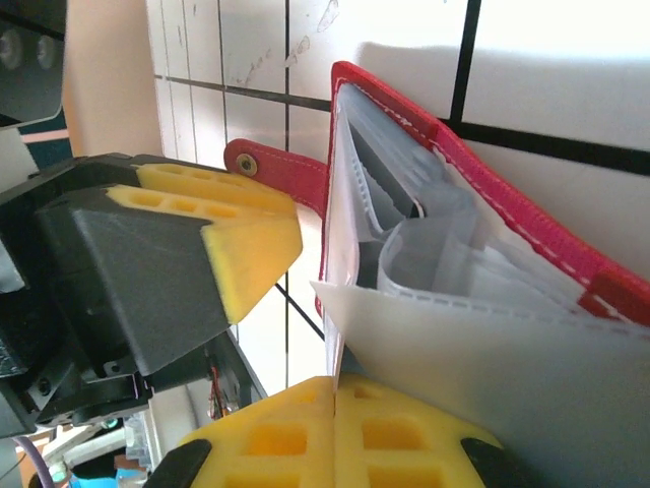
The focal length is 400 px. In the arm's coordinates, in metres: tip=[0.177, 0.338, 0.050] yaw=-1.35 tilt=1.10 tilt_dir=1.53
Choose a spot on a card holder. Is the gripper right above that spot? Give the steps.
Card holder: at (488, 194)
Spot straight below the gripper: (456, 356)
Gap right in the picture ≈ 0.011 m
Gap up in the picture ≈ 0.046 m
Picture right, in the arm's axes = (cos(yaw), sin(yaw)) = (cos(-1.35), sin(-1.35)) = (0.219, -0.976)
Picture up, in the arm's axes = (-sin(yaw), cos(yaw)) = (0.976, 0.219)
Move = gap right * picture right + gap up * picture up = 0.011 * (0.219, -0.976) + 0.046 * (0.976, 0.219) = (0.047, -0.001) m
Goal = tip + move = (0.177, 0.338) + (0.047, -0.001) = (0.224, 0.337) m
Length of the move = sqrt(0.047^2 + (-0.001)^2) = 0.047 m
Lined up (within 0.02 m)? 0.047 >= 0.02, so no
